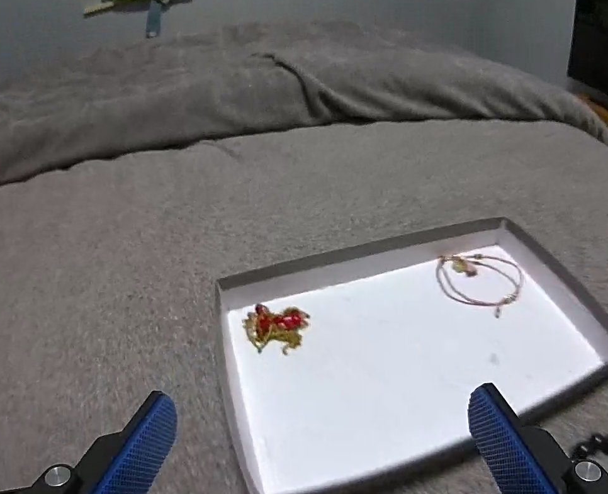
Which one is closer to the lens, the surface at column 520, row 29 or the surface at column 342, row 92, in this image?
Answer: The surface at column 342, row 92.
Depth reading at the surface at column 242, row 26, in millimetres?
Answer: 1082 mm.
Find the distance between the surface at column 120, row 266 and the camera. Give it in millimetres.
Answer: 389 mm.
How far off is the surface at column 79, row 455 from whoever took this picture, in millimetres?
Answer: 216 mm.
